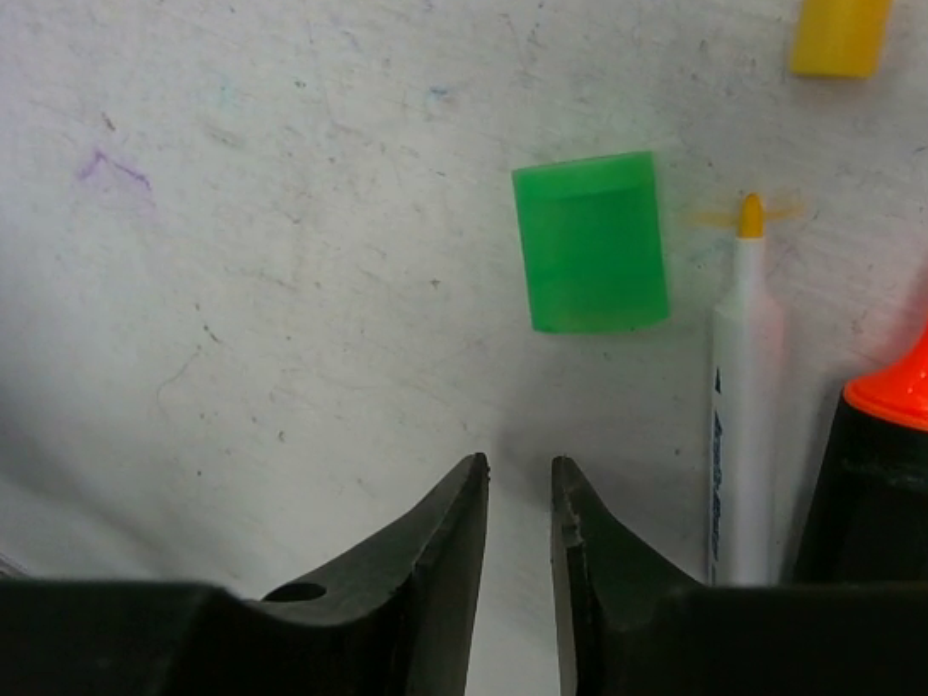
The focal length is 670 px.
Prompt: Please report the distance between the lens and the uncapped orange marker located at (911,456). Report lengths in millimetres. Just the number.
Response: 110

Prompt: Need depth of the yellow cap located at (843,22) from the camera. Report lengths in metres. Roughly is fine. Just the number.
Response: 0.10

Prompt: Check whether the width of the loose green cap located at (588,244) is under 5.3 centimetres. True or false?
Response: True

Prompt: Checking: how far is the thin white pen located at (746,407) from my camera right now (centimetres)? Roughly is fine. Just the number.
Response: 13

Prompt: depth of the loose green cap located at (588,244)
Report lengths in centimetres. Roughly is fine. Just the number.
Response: 12

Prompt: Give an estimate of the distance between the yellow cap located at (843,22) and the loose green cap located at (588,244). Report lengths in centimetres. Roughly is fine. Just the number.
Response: 5

